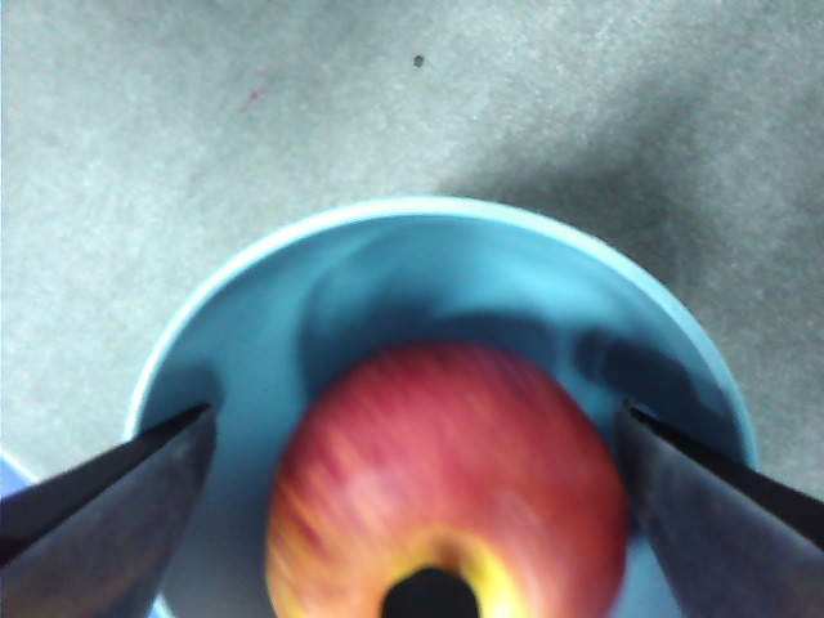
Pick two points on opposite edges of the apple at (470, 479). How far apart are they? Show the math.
True span ≈ 6.0 cm
Opposite edges: (274, 479), (619, 479)
Apparent span = 619 − 274 = 345 px
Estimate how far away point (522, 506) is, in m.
0.091
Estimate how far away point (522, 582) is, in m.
0.090
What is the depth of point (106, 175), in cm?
17.8
